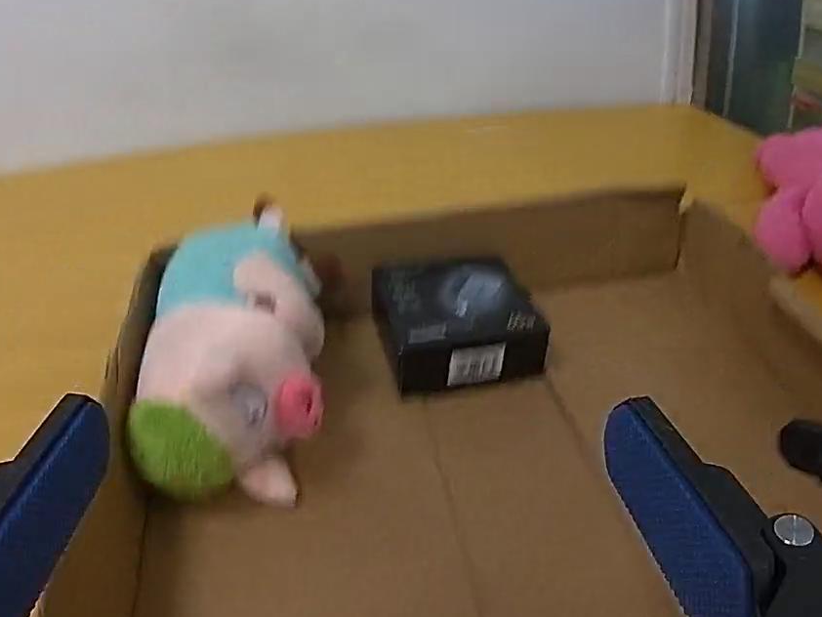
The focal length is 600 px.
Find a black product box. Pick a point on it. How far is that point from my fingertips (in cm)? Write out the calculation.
Where the fingertips would meet: at (354, 381), depth ≈ 13.1 cm
Black product box: at (455, 324), depth ≈ 37.2 cm
Ahead = object depth - fingertip depth = 37.2 - 13.1 = 24.1 cm
Right of the fingertips ≈ 6.3 cm
Down from the fingertips ≈ 2.8 cm
Straight-line distance = √(ahead² + right² + down²) = √(24.1² + 6.3² + 2.8²) = 25.1 cm
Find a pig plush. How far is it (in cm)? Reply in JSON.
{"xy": [227, 381], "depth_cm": 28.6}
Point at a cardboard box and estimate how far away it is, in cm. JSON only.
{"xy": [461, 597], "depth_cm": 24.2}
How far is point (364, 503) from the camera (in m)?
0.301
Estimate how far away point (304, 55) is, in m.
0.862
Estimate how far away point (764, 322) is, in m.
0.359
